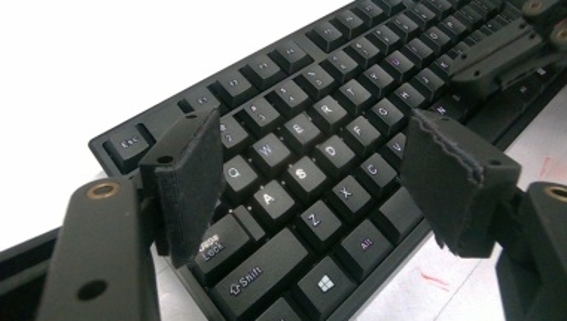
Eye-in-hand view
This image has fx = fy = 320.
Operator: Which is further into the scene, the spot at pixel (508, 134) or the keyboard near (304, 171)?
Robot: the spot at pixel (508, 134)
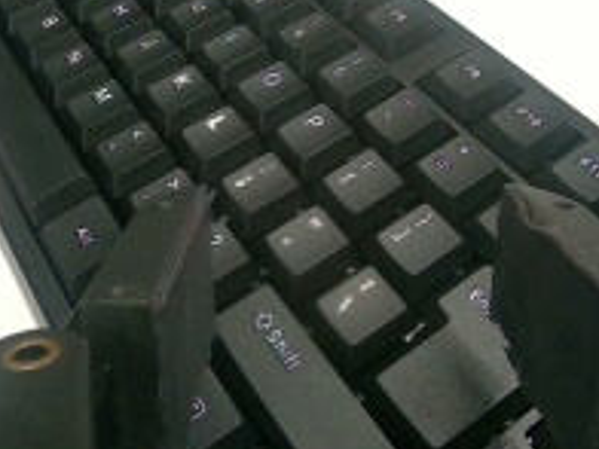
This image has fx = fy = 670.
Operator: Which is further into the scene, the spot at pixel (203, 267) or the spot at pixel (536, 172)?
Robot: the spot at pixel (536, 172)
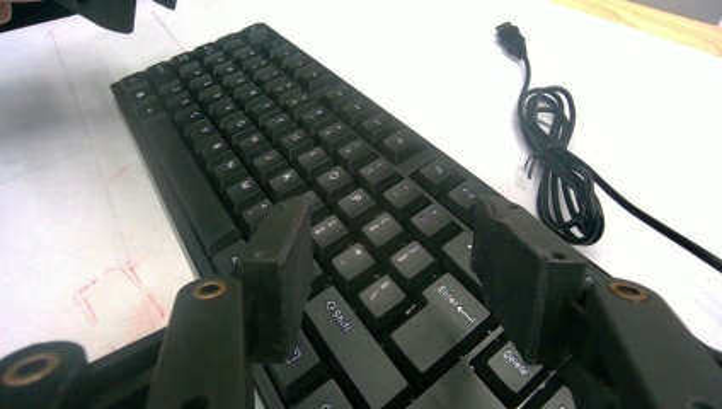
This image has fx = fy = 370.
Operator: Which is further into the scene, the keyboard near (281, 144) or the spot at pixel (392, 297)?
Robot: the keyboard near (281, 144)
